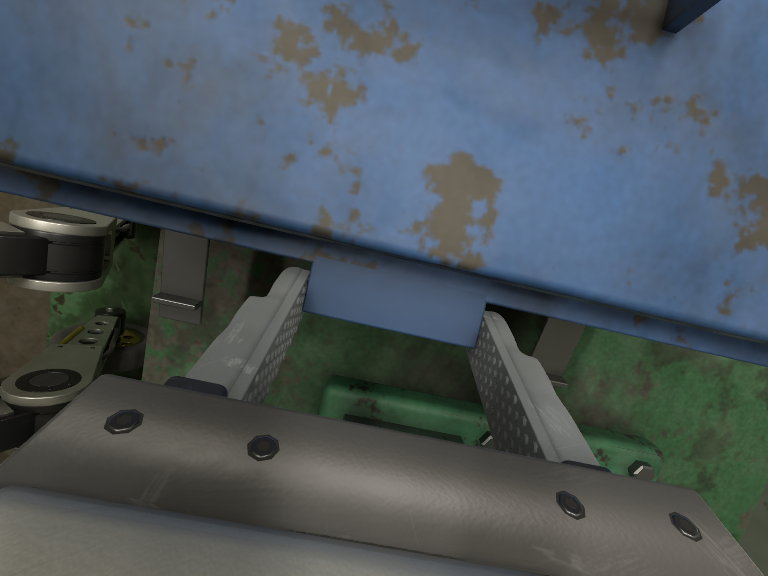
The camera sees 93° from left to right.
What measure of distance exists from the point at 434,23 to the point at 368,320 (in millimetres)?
103

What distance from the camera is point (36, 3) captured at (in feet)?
0.357

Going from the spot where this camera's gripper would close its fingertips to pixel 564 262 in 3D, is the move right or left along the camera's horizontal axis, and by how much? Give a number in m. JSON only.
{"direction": "right", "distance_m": 0.059}

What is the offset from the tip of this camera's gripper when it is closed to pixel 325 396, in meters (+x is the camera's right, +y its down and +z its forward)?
(-0.051, 0.079, 0.141)

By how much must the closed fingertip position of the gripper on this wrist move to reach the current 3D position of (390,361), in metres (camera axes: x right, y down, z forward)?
(0.003, 0.055, 0.167)

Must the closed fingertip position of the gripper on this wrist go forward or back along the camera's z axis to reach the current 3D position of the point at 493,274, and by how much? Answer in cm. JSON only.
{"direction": "back", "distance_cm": 2.8}

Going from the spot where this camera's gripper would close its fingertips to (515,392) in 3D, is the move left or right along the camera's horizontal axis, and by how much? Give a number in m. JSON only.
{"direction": "right", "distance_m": 0.035}

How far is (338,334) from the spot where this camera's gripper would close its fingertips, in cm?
16.9

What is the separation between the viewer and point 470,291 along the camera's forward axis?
5.58 inches

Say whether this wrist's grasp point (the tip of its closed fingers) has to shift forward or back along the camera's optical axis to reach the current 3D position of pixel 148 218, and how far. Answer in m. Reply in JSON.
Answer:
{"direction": "back", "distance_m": 0.020}

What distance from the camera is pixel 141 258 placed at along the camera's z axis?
3.110 feet

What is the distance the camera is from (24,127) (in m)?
0.110

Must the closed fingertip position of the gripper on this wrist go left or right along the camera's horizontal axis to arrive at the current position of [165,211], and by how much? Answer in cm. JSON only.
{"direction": "left", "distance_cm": 8.3}

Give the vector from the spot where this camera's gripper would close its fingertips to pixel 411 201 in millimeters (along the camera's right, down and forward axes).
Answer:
(6, -38, -33)

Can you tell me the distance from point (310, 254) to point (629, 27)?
0.134 m

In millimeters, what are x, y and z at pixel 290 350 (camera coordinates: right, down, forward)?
(-81, 54, 314)

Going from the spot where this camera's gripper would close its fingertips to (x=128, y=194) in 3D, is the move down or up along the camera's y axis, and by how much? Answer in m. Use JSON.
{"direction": "up", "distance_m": 0.042}

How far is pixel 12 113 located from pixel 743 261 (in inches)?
9.67

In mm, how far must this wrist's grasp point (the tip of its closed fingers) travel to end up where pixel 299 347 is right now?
183

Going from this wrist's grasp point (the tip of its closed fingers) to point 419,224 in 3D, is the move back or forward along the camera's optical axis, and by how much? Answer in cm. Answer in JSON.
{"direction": "back", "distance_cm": 3.2}
